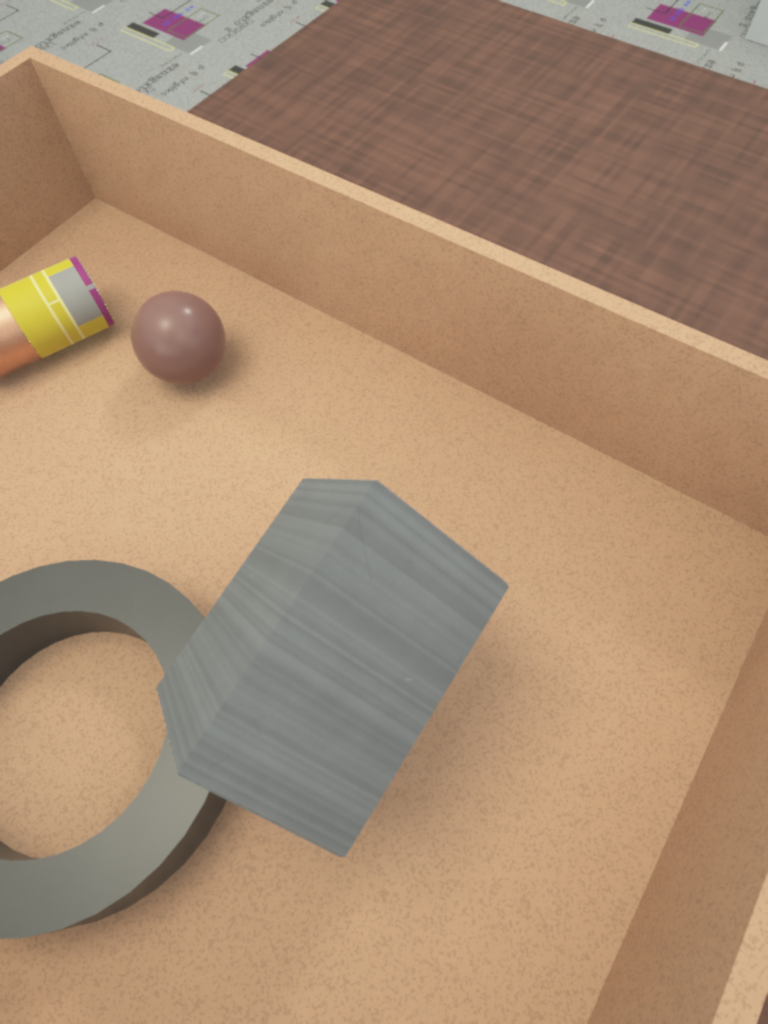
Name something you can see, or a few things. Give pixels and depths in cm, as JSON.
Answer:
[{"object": "ball", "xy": [178, 337], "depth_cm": 26.9}]

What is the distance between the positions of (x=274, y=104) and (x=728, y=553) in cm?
36.6

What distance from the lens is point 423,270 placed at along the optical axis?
25.6cm

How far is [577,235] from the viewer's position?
0.343m

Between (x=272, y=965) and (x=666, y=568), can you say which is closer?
(x=272, y=965)

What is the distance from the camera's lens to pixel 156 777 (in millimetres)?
200

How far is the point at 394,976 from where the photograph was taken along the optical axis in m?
0.195

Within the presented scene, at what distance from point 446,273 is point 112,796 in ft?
0.725

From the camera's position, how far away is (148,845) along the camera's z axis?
191 millimetres

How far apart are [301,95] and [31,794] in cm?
40.6

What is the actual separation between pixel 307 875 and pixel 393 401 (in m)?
0.187

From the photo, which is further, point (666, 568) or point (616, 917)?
point (666, 568)

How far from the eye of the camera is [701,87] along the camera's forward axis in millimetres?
400

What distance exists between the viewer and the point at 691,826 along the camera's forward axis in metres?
0.197

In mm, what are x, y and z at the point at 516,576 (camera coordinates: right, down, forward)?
(51, 25, 253)

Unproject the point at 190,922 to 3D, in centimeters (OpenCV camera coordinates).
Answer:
(-6.0, 12.7, 20.3)

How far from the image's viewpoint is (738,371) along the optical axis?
208 millimetres

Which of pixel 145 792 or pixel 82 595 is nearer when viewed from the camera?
pixel 145 792
